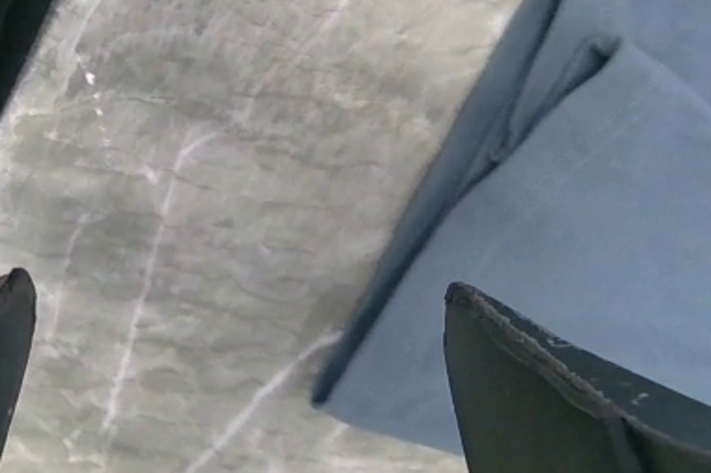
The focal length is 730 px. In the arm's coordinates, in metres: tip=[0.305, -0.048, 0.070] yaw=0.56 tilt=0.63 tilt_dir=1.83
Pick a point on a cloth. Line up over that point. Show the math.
Cloth: pixel (646, 181)
Where the gripper would land: (200, 212)
Gap right in the picture ≈ 0.132 m
Gap up in the picture ≈ 0.008 m
Picture right, in the arm's axes = (cos(yaw), sin(yaw)) = (cos(0.56), sin(0.56)) = (0.847, 0.531)
Picture up, in the arm's axes = (-sin(yaw), cos(yaw)) = (-0.531, 0.847)
Move = gap right × picture right + gap up × picture up = 0.132 × (0.847, 0.531) + 0.008 × (-0.531, 0.847) = (0.108, 0.077) m
New position = tip + move = (0.305, -0.048) + (0.108, 0.077) = (0.413, 0.029) m
Distance to move = √(0.108² + 0.077²) = 0.133 m
Already lined up (within 0.02 m)? 0.133 ≥ 0.02, so no
